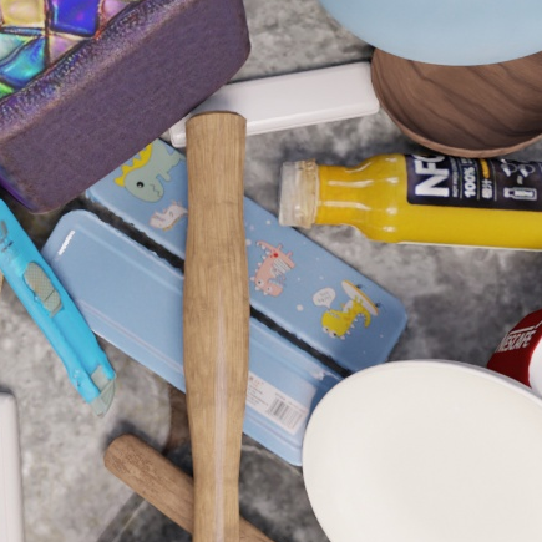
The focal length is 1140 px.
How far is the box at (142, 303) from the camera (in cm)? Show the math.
Endpoints: (95, 183), (368, 368)
True size ≈ 19.5 cm
Size in the image = √((368 − 95)² + (368 − 183)²) = 330 px
Depth = focal length × true size ÷ size in the image = 1140 × 19.5 ÷ 330 = 67.4 cm
